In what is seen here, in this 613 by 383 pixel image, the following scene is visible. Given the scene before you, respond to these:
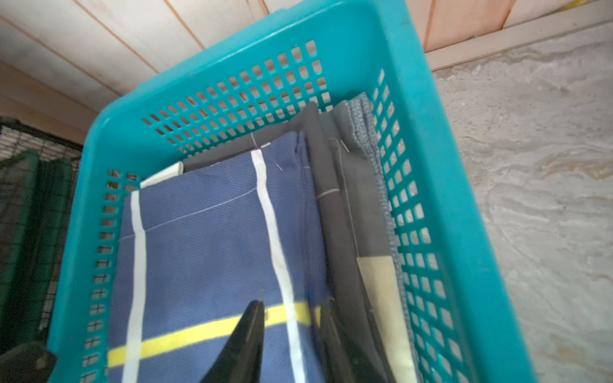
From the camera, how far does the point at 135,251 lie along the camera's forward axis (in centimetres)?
16.3

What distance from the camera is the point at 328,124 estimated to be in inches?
6.18

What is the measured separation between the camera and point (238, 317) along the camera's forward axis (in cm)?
13.1

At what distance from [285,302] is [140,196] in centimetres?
14.0

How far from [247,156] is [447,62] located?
19.1 cm

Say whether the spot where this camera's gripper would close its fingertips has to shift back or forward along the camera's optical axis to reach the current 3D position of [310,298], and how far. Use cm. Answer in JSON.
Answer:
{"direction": "forward", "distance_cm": 2.9}

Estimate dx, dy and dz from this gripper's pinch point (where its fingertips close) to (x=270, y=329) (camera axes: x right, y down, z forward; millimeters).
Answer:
(-17, 28, 33)

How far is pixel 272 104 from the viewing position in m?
0.171

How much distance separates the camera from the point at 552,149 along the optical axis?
0.151 meters

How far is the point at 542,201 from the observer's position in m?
0.147

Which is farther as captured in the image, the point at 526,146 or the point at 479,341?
the point at 526,146

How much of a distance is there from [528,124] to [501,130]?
1.6 centimetres

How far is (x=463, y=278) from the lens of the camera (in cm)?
7.3

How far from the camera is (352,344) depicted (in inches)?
2.72

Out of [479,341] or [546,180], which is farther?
[546,180]

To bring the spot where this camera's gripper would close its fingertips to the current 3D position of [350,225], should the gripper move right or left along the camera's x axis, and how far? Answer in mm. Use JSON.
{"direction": "right", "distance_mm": 31}

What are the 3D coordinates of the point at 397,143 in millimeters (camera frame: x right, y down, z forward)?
(51, -22, 109)

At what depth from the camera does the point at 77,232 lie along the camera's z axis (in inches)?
5.78

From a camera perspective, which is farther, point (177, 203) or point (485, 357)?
point (177, 203)

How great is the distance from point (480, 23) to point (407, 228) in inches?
7.70

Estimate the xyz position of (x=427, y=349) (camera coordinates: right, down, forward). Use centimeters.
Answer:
(6.7, 7.7, 11.1)

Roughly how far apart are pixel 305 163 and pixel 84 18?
0.235 meters

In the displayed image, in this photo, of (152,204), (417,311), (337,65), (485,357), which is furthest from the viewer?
(152,204)

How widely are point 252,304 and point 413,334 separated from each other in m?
0.097

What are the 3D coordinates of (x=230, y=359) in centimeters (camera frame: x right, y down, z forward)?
(-2.0, 4.7, 6.4)

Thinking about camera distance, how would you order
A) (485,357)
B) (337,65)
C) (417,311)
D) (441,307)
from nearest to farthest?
1. (485,357)
2. (441,307)
3. (417,311)
4. (337,65)

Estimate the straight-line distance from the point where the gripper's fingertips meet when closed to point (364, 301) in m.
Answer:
0.038
